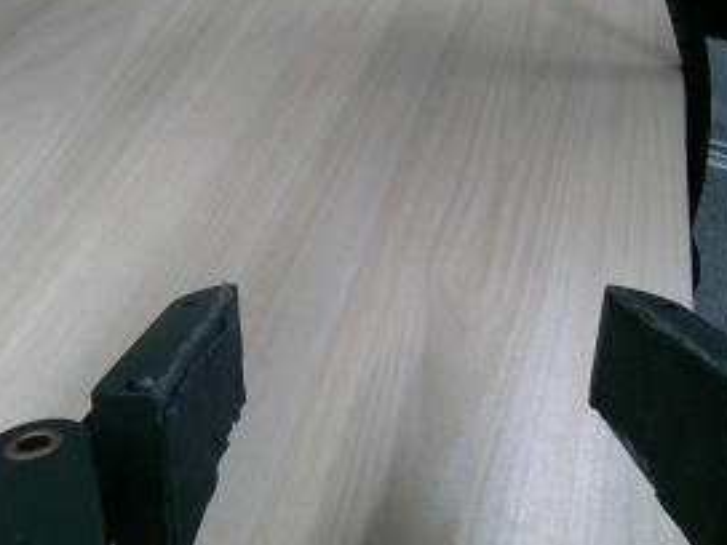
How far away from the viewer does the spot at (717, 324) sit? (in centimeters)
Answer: 100.8
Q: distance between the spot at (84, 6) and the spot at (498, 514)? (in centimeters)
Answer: 25.4
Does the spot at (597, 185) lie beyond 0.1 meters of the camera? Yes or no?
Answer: Yes
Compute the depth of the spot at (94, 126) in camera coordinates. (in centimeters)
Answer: 20.7
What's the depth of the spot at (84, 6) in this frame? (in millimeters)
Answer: 249
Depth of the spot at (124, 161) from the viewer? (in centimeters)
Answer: 19.8
